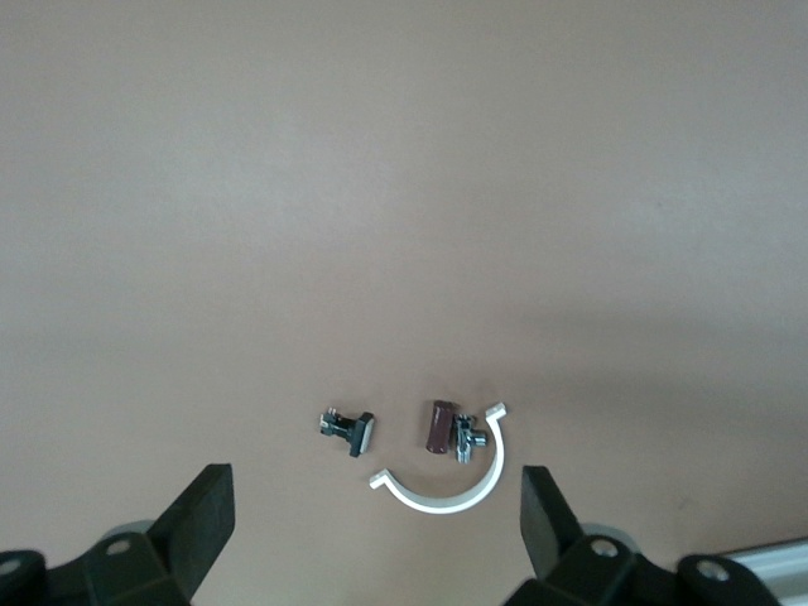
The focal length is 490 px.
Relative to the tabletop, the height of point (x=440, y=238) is zero centimetres.
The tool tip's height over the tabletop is forty-five centimetres.
